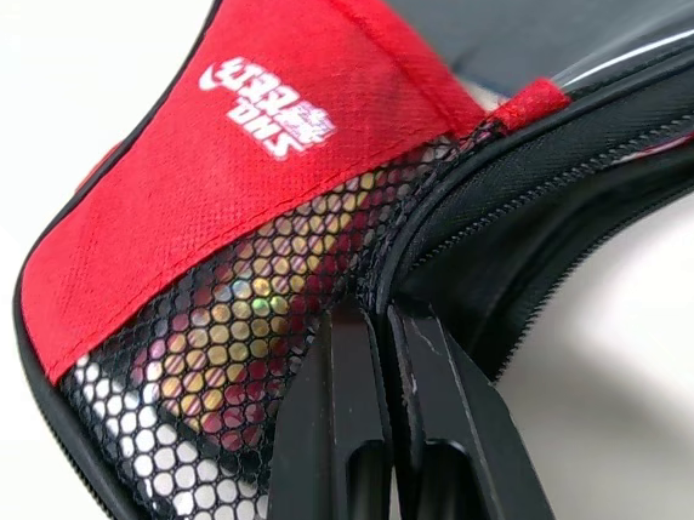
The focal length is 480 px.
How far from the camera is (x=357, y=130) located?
0.11 metres

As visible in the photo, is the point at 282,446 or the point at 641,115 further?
the point at 641,115

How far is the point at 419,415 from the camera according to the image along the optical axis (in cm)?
6.4

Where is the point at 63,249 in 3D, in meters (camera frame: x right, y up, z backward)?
(-0.071, 0.003, -0.115)

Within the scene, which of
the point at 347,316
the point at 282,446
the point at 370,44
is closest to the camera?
the point at 282,446

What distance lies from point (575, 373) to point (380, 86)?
8.2 cm

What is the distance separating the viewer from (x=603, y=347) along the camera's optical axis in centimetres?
11.6

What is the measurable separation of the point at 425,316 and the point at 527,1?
10.7 cm

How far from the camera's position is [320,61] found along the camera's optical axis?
4.42 inches

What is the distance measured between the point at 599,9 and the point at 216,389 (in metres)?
0.13

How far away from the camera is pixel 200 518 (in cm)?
8.6

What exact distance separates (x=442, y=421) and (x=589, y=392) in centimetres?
6.8

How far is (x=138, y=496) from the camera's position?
3.50 inches

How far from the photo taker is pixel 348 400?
64mm

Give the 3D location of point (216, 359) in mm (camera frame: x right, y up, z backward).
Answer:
(-27, -20, -96)

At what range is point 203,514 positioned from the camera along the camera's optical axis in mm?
86

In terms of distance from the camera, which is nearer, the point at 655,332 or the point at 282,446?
the point at 282,446

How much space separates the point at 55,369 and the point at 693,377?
0.14 metres

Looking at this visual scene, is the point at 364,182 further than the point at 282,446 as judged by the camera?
Yes

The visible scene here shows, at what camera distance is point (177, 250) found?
0.335 feet

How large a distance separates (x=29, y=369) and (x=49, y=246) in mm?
32

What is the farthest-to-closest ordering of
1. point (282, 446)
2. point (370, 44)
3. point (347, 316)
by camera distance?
point (370, 44)
point (347, 316)
point (282, 446)

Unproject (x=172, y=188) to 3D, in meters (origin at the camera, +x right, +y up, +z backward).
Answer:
(-0.040, 0.016, -0.109)
